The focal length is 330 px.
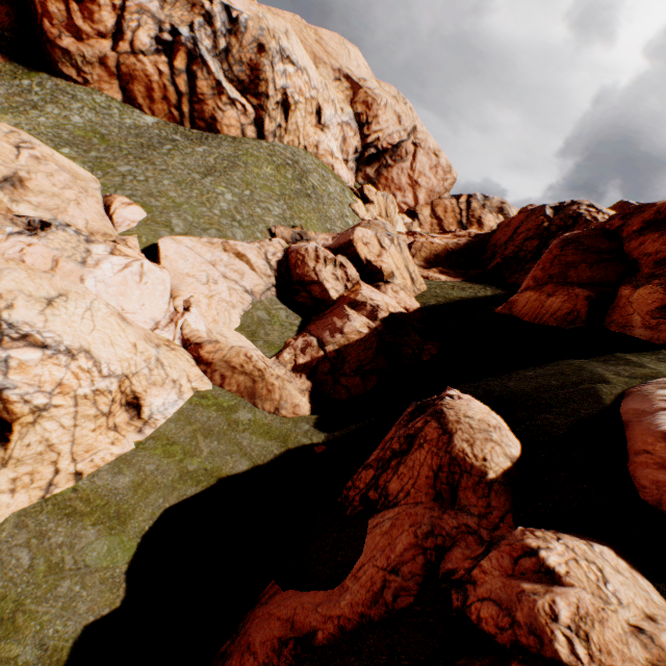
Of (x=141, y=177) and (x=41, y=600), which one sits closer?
(x=41, y=600)

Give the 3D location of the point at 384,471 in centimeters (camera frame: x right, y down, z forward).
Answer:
(158, 427, 1023)

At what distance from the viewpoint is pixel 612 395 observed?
9547 millimetres

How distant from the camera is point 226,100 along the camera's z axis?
40094 millimetres

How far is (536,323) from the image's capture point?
67.9ft

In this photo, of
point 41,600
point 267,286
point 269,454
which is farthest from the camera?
point 267,286

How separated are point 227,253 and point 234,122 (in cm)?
2655

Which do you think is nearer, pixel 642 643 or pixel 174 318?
pixel 642 643

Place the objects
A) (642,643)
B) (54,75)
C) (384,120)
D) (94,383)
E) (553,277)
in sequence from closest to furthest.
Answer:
(642,643), (94,383), (553,277), (54,75), (384,120)

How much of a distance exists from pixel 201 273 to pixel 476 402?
61.8 feet

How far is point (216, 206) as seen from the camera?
29922mm

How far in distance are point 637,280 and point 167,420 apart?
22663mm

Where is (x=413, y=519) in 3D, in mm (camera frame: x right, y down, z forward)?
(1905, 4413, 7867)

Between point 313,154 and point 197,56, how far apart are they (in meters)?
20.5

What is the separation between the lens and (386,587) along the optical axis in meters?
6.82

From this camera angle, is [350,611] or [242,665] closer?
[350,611]

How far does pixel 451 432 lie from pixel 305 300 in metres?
18.8

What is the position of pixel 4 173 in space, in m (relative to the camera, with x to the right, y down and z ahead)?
(-18.84, -9.17, 19.11)

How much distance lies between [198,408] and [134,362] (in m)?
3.68

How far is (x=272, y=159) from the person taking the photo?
4153cm

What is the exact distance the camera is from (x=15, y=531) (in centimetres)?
1034

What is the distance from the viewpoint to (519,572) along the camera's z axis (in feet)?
17.0

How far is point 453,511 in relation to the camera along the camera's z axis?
24.8ft
